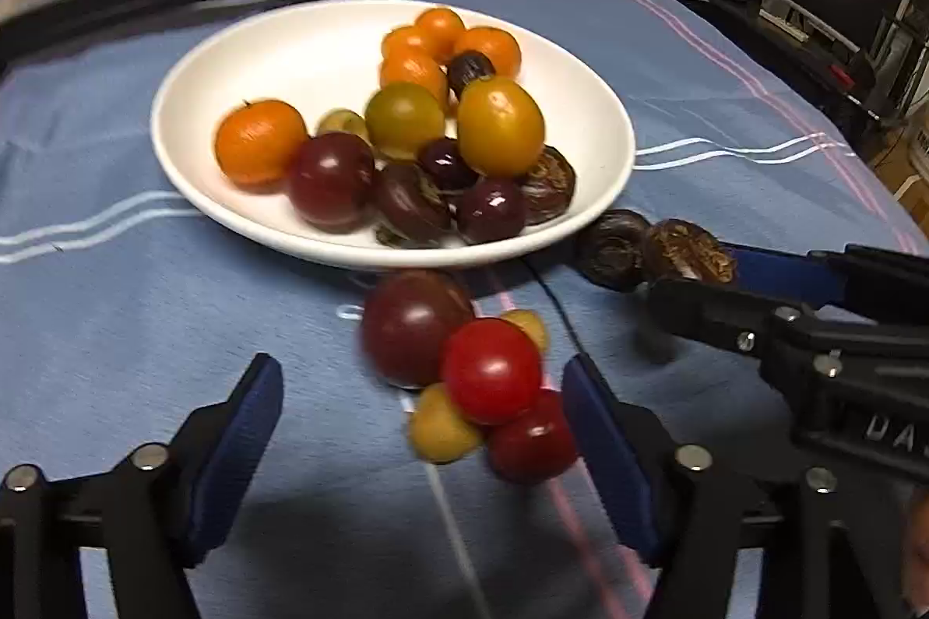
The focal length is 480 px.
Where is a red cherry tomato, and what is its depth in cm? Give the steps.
Position in the image: (493, 370)
Edges: (451, 397), (534, 342)
Size in pixels = sqrt((534 - 451)^2 + (397 - 342)^2) = 100 px
Physical size: about 2.8 cm
Depth = focal length * physical size / size in pixels = 480 * 2.8 / 100 = 13.4 cm
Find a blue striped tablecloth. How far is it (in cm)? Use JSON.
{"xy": [61, 321], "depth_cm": 16.3}
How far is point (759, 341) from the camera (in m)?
0.100
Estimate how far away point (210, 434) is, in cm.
7.9
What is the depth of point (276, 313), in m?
0.179
